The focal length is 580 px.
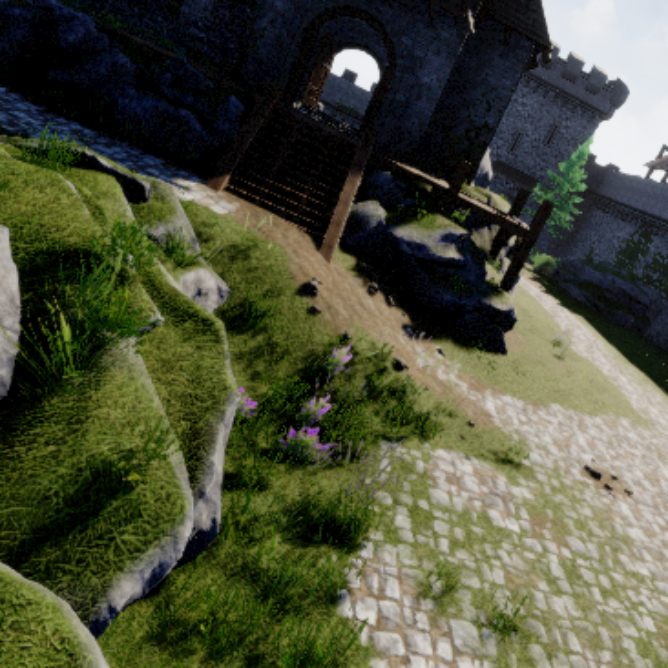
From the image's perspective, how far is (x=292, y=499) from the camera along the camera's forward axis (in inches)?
334

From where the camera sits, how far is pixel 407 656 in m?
6.60

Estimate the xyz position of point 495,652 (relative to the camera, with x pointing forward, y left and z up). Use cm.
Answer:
(708, -205, -399)

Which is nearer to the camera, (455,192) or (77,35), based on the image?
(77,35)

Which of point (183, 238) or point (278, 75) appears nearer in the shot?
point (183, 238)

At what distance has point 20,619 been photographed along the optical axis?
3.99 m

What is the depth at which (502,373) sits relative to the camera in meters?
17.1

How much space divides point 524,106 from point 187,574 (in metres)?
54.1

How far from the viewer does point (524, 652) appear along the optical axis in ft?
23.7

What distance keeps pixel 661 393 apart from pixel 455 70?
15858 millimetres

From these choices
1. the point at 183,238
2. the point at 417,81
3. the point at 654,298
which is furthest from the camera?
the point at 654,298

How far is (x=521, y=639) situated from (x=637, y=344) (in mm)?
30460

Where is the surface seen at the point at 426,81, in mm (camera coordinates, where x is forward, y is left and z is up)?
(19179, -3158, 8391)

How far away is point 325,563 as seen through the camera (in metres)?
7.16

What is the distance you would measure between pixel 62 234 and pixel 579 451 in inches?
477

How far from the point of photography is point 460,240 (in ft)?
57.0

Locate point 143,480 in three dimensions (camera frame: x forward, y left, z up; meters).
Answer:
(5.71, 1.70, -1.36)

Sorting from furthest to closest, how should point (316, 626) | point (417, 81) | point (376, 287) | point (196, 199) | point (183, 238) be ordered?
point (417, 81) → point (376, 287) → point (196, 199) → point (183, 238) → point (316, 626)

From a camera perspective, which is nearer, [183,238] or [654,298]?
[183,238]

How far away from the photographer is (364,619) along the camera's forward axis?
6.88m

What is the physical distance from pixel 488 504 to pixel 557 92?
50595 mm

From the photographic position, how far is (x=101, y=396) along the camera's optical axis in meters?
5.95

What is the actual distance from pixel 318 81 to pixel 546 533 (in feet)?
84.6
